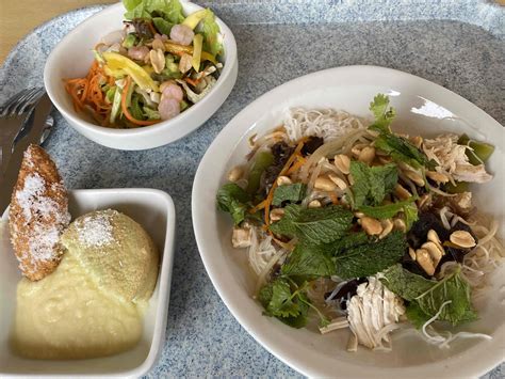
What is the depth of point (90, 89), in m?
0.341
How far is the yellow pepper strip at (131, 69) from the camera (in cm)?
32.6
